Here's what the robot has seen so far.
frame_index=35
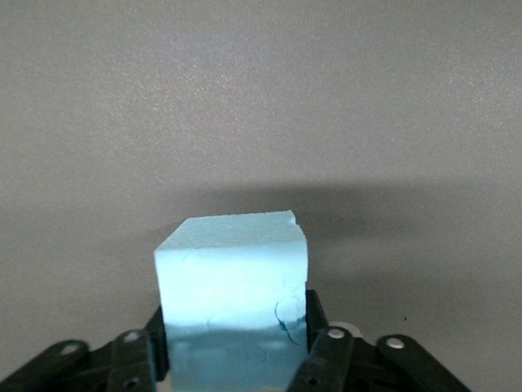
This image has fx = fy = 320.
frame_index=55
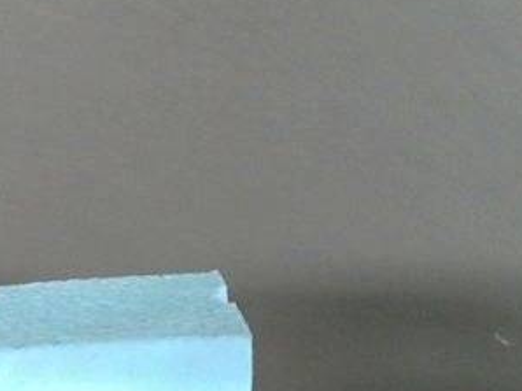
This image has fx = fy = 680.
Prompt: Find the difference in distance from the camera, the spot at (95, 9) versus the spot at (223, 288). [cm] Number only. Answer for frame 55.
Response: 17

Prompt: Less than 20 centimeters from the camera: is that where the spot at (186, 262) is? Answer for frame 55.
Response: no

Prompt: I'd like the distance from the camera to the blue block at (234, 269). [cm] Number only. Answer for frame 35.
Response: 11

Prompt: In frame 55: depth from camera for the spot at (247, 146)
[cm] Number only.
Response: 34

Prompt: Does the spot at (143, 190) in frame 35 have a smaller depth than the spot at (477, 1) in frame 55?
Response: yes

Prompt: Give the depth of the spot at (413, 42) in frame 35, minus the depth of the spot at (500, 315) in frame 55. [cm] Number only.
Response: -21

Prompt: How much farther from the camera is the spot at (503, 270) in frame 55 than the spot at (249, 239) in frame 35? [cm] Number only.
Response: 25

